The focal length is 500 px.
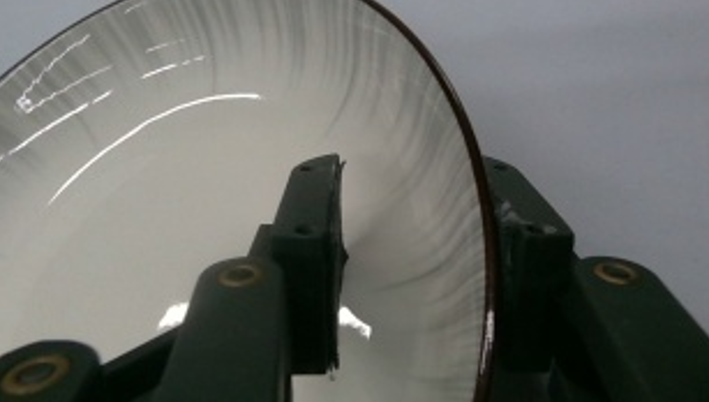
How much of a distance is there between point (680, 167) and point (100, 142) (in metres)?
0.161

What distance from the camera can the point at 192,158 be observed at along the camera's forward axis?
0.147 m

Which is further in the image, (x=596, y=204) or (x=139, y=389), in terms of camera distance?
(x=596, y=204)

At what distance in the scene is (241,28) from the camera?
5.56 inches

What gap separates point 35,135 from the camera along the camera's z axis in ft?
0.533

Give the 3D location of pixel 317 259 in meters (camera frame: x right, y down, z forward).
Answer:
(-0.006, 0.009, 0.076)

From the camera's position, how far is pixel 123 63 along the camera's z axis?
0.158 m

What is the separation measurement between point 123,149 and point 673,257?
0.498 feet

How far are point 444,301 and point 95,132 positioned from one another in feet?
0.424

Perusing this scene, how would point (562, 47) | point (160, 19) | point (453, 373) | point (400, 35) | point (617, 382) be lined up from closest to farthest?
point (617, 382)
point (453, 373)
point (400, 35)
point (562, 47)
point (160, 19)

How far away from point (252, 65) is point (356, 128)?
4.2 centimetres

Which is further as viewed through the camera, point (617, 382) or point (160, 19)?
point (160, 19)

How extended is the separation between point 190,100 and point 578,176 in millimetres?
112

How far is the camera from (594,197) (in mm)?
102

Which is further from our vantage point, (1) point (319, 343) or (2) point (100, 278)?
(2) point (100, 278)

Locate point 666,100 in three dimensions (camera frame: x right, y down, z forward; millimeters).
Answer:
(67, -22, 105)

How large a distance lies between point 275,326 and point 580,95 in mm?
89

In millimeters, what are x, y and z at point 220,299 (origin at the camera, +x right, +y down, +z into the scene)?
(-18, 13, 68)

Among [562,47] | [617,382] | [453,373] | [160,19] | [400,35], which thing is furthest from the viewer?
[160,19]

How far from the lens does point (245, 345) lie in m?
0.059

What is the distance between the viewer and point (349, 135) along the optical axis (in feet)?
0.400

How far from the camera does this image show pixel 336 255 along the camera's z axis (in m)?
0.084

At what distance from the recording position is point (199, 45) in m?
0.150
